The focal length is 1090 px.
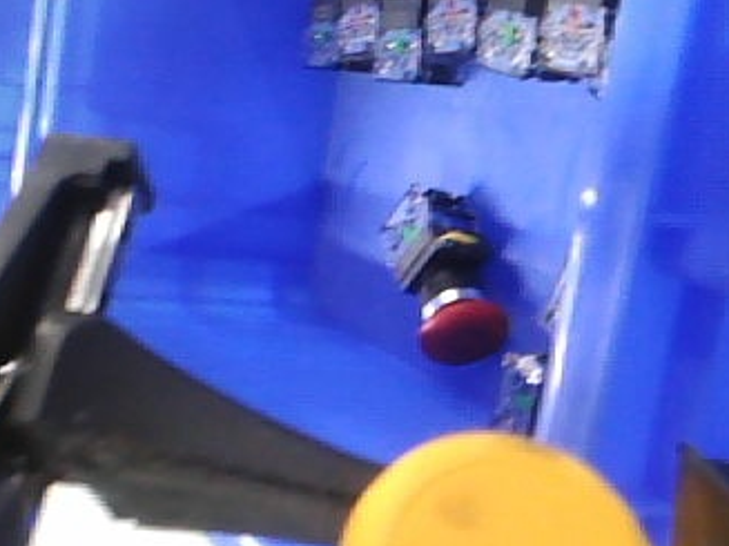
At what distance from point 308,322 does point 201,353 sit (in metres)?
0.09

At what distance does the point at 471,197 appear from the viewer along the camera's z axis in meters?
0.47

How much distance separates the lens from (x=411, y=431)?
1.336 ft

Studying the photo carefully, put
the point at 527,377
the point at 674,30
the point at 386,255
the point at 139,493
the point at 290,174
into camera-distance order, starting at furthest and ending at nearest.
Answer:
the point at 290,174, the point at 386,255, the point at 527,377, the point at 674,30, the point at 139,493

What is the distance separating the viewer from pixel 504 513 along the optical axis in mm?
115

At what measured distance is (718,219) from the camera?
0.641 ft

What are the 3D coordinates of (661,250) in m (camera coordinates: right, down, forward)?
(0.052, -0.004, 0.192)

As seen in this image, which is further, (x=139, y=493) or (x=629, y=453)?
(x=629, y=453)

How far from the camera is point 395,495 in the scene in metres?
0.12

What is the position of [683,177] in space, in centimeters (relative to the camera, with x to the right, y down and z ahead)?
(5.6, -1.7, 19.2)

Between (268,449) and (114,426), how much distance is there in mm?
24

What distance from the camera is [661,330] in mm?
195

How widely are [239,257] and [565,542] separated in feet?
1.53

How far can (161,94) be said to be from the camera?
1.776ft

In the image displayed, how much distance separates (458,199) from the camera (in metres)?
0.47

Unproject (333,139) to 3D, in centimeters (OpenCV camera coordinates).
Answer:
(-1.7, -7.1, 57.7)

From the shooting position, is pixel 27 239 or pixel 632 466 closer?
pixel 27 239

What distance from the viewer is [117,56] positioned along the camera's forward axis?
0.53 m

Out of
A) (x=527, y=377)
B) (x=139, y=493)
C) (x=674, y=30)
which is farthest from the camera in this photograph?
(x=527, y=377)

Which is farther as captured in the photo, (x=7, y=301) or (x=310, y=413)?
(x=310, y=413)

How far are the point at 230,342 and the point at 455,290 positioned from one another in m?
0.12

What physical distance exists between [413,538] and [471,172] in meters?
0.36
